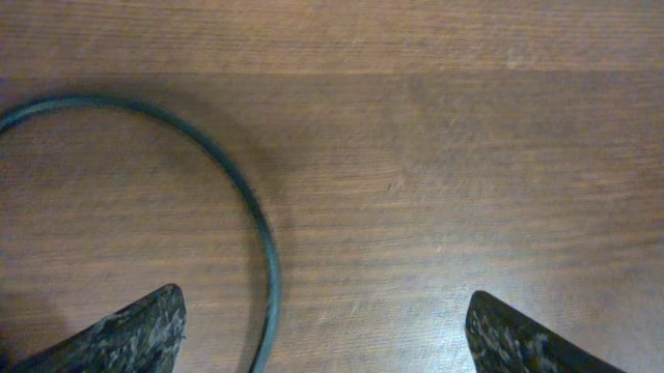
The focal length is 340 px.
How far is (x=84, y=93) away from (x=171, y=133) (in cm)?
3.9

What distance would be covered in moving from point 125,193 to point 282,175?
68 mm

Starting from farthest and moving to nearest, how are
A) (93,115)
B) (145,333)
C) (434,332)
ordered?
(434,332)
(93,115)
(145,333)

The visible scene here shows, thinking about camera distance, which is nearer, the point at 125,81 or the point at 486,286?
the point at 125,81

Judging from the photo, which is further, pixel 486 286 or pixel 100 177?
pixel 486 286

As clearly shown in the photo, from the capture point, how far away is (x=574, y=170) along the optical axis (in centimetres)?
17.3

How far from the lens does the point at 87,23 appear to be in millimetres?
141

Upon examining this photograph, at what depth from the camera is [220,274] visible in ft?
0.49

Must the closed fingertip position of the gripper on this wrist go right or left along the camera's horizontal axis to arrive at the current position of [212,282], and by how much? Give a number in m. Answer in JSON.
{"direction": "left", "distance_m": 0.053}

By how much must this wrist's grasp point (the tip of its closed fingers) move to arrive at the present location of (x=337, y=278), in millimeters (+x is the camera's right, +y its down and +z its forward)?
(3, 9, 63)

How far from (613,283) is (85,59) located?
0.28 metres

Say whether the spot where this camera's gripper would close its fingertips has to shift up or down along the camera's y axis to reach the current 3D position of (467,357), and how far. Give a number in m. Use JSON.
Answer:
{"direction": "down", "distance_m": 0.052}

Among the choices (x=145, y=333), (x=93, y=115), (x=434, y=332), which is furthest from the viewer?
(x=434, y=332)

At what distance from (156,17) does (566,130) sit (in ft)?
0.67

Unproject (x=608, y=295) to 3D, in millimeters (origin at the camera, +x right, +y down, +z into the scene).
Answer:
(147, 58, 177)

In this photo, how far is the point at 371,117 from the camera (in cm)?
15.8

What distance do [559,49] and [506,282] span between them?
122mm

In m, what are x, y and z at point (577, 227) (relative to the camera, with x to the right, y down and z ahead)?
(0.128, 0.021, 0.174)

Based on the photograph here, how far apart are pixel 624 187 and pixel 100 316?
0.26 meters

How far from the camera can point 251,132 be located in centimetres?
15.1

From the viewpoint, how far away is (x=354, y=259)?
15.9 centimetres

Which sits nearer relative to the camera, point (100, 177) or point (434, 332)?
point (100, 177)

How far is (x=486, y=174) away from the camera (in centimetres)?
16.6

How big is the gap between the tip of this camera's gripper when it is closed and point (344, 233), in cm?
6.4

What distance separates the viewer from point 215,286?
0.494 feet

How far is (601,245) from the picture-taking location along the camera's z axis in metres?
0.18

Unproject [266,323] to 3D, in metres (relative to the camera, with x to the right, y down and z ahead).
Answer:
(-0.030, 0.062, 0.151)
